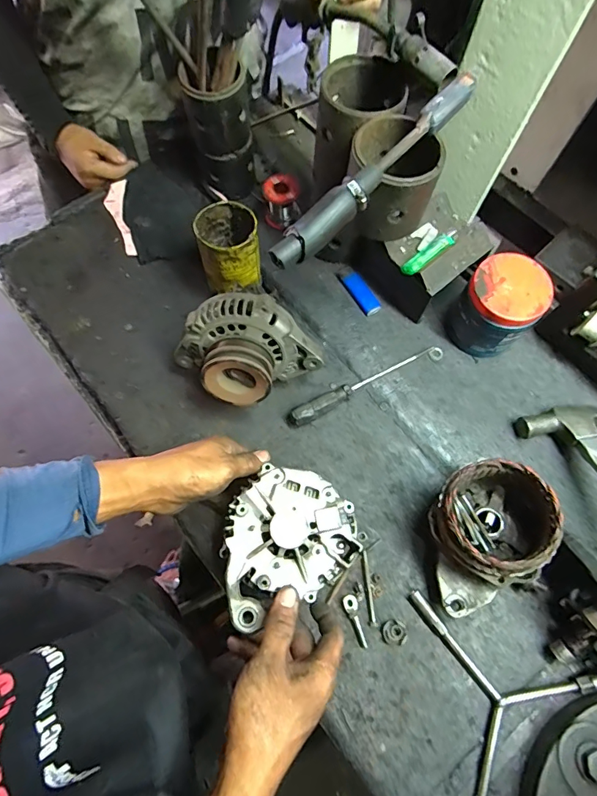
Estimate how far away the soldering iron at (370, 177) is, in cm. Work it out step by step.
Edges: (275, 265), (474, 81)
Physical span parallel to the image plane ≈ 24.2 cm
Span in pixels = √((474 − 275)² + (265 − 81)²) = 271 px
Focal length ≈ 440 px
Distance from the camera = focal length × physical span / span in pixels = 440 × 24.2 / 271 = 39.3 cm
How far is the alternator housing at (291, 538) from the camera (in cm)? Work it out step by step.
Edges: (262, 467), (261, 628)
Physical span parallel to the image plane ≈ 15.7 cm
Span in pixels = √((262 − 261)² + (628 − 467)²) = 161 px
Distance from the camera = focal length × physical span / span in pixels = 440 × 15.7 / 161 = 42.9 cm
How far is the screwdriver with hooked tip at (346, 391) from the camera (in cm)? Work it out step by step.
Edges: (287, 422), (440, 348)
Physical span parallel to the image plane ≈ 22.0 cm
Span in pixels = √((440 − 287)² + (422 − 348)²) = 170 px
Distance from the camera = focal length × physical span / span in pixels = 440 × 22.0 / 170 = 56.9 cm
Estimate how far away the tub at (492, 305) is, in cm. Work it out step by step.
Edges: (455, 346), (538, 263)
Physical span parallel to the image plane ≈ 15.0 cm
Span in pixels = √((538 − 455)² + (346 − 263)²) = 117 px
Distance from the camera = focal length × physical span / span in pixels = 440 × 15.0 / 117 = 56.4 cm
